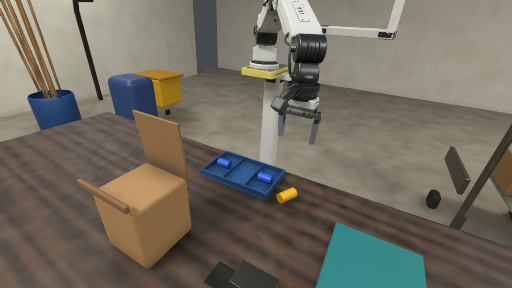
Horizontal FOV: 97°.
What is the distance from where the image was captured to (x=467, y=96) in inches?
168.44

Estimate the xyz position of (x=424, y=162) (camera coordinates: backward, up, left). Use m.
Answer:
(-2.399, -0.193, -1.761)

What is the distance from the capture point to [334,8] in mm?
4755

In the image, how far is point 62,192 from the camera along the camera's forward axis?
1.989 feet

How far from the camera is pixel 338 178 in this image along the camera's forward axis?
206.8cm

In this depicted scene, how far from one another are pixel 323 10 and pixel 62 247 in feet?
18.535

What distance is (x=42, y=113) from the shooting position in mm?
2421

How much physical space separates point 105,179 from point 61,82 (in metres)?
3.712

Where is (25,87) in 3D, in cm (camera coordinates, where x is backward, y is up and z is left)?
(-300.4, 74.0, 301.7)

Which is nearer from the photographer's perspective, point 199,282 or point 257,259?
point 199,282

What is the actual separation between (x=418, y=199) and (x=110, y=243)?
2.148 m

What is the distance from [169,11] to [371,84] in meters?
4.447

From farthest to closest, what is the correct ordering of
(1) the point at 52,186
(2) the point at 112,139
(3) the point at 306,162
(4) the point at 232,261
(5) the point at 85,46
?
(3) the point at 306,162 → (5) the point at 85,46 → (2) the point at 112,139 → (1) the point at 52,186 → (4) the point at 232,261

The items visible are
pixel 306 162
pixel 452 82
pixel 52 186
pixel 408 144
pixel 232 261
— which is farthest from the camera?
pixel 452 82

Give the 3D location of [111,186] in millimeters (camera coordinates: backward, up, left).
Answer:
(-425, -79, 268)

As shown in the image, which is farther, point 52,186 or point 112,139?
point 112,139

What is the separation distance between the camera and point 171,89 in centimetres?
290.7

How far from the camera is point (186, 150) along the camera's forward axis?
2.730ft

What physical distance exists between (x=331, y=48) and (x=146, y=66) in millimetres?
3888

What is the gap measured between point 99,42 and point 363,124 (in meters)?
4.229

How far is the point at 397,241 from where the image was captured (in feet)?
1.703

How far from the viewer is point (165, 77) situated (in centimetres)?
273.8

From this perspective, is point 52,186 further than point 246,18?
No
